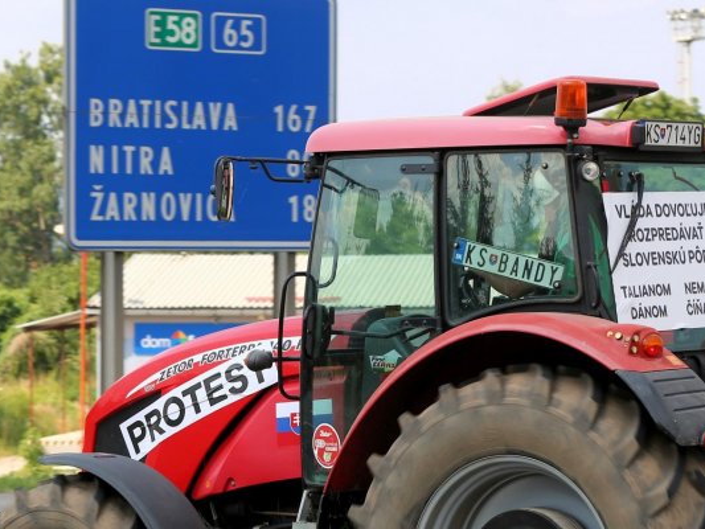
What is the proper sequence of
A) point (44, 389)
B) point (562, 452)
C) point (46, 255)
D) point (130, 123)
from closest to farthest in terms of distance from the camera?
point (562, 452), point (130, 123), point (44, 389), point (46, 255)

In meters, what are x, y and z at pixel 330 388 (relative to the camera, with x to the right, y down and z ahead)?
(-0.09, 0.50, 5.41)

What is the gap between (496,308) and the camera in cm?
491

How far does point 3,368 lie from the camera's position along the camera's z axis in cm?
3196

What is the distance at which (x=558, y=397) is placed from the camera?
430 cm

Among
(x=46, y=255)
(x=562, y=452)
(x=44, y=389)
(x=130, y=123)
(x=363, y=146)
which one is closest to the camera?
(x=562, y=452)

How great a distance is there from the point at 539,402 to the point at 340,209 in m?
1.38

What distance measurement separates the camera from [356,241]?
530cm

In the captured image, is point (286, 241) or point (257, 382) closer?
point (257, 382)

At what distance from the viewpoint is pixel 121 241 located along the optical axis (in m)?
9.07

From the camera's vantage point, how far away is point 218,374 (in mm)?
6127

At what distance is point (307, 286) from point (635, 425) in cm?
171

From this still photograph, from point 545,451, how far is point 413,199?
1.25 meters

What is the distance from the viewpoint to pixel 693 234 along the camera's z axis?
515 cm

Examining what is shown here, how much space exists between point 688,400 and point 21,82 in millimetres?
51440

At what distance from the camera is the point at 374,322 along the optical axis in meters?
5.28

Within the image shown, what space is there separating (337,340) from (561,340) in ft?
4.29

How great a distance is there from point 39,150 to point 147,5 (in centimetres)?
4385

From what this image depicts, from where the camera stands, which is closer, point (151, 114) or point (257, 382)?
point (257, 382)

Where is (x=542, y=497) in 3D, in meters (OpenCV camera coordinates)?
(0.67, 0.82, 4.67)

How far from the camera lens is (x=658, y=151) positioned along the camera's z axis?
5.04 metres

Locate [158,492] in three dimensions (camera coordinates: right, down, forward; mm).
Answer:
(-827, 970, 5678)

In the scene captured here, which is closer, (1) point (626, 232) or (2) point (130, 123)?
(1) point (626, 232)
